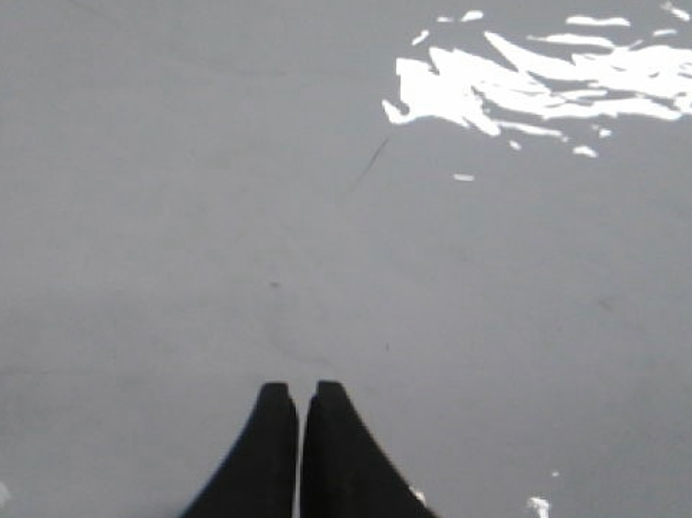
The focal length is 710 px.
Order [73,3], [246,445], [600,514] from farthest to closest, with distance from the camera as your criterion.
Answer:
[73,3] > [600,514] > [246,445]

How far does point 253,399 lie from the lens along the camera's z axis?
164mm

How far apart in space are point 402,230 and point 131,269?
0.066 m

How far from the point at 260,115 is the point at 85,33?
2.04 inches

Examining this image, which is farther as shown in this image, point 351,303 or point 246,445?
point 351,303

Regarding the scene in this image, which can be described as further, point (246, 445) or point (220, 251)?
point (220, 251)

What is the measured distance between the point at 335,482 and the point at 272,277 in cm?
9.0

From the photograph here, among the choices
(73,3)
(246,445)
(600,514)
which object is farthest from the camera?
(73,3)

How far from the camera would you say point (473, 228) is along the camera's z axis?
0.172 meters

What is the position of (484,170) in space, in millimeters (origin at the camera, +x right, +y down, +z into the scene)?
(34, -22, 176)

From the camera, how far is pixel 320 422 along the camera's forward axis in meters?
0.098

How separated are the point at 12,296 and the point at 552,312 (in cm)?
12.8

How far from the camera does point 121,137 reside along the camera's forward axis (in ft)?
0.576

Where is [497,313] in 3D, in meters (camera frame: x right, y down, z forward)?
(0.035, 0.013, 0.169)

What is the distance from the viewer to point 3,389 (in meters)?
0.162

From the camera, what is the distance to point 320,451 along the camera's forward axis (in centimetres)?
9.1

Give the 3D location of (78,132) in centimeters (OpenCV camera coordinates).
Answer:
(-6.8, -3.2, 17.5)

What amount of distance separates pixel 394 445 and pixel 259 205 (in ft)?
0.212

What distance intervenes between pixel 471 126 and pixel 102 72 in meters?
0.095

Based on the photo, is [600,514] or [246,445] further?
[600,514]

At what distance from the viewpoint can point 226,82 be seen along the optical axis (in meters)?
0.179

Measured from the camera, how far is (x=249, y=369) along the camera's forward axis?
0.165m

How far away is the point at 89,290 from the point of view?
0.549ft
